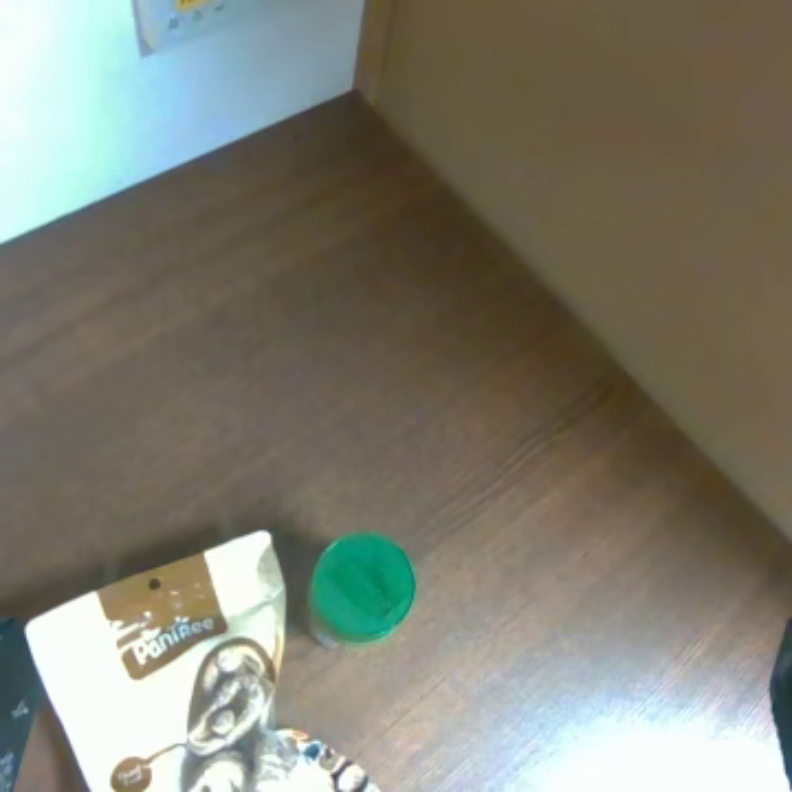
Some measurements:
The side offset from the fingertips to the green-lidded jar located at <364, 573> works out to 0.031 m left.
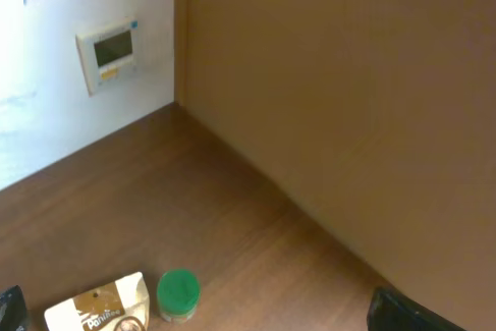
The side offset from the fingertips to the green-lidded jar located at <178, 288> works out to 0.035 m left.
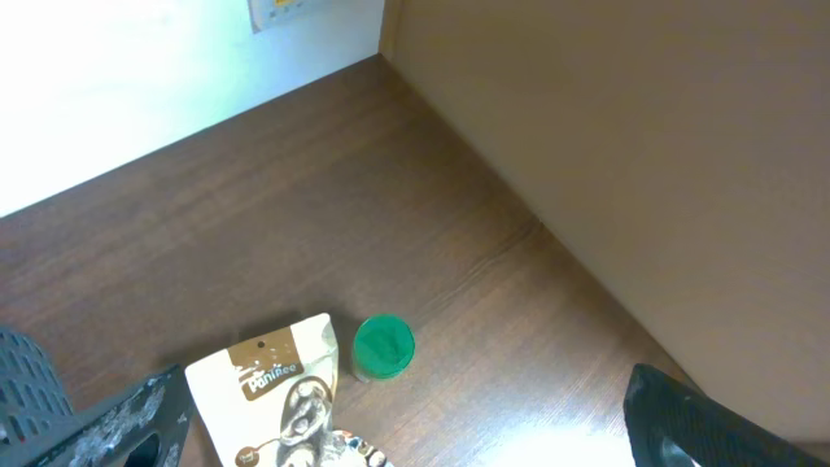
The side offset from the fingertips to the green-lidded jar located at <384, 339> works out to 0.031 m left.
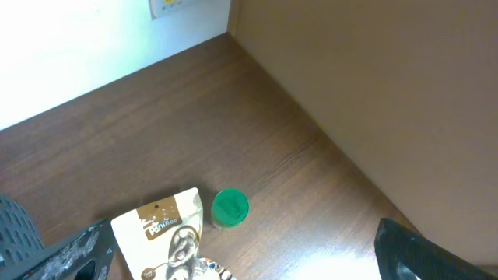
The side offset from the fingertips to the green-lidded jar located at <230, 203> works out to 0.031 m left.
